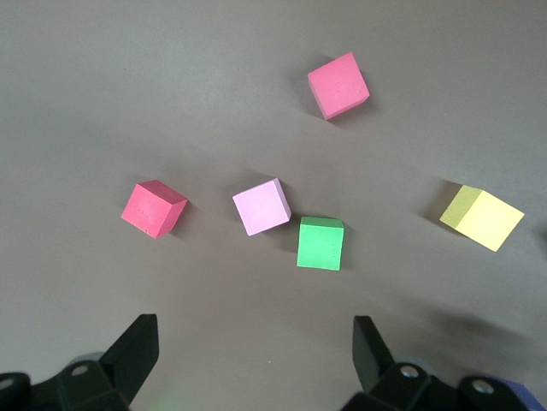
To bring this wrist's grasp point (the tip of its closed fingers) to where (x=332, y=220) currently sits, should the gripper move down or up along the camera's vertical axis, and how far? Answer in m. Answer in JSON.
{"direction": "up", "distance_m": 0.045}

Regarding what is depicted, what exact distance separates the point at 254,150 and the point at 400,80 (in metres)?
0.233

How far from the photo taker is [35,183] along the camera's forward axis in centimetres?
56.3

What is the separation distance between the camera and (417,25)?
45.1cm

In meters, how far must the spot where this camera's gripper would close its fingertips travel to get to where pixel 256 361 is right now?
0.456

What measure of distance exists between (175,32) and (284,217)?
0.321 metres

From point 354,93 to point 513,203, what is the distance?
0.287 meters

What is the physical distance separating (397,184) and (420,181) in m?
0.033

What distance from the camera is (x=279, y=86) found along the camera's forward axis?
1.599ft

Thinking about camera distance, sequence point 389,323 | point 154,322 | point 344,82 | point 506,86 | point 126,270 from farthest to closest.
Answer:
point 126,270 → point 389,323 → point 506,86 → point 344,82 → point 154,322

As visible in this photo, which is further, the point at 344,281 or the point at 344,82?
the point at 344,281

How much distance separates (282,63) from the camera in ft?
1.579

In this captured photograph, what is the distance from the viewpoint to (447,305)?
1.690 feet

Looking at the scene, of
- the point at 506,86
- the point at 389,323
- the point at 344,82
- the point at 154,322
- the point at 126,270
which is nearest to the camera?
the point at 154,322

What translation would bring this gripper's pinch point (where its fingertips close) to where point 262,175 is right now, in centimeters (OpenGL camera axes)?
(-1.0, 11.3, -35.0)

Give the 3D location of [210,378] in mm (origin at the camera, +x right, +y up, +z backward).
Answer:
(-117, -304, -590)

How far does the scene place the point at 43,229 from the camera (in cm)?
57.7

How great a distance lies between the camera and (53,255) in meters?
0.584

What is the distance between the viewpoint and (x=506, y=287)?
50.0 centimetres

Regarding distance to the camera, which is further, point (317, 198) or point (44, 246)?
point (44, 246)

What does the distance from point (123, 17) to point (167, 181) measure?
0.254m

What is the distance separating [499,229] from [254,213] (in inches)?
12.75

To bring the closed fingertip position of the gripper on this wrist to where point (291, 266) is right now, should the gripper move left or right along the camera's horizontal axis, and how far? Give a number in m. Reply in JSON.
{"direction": "right", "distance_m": 0.034}

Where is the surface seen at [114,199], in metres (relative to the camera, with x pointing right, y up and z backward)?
(-0.269, 0.015, -0.550)

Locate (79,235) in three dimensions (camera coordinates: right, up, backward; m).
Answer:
(-0.342, -0.046, -0.571)

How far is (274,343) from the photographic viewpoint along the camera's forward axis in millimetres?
562
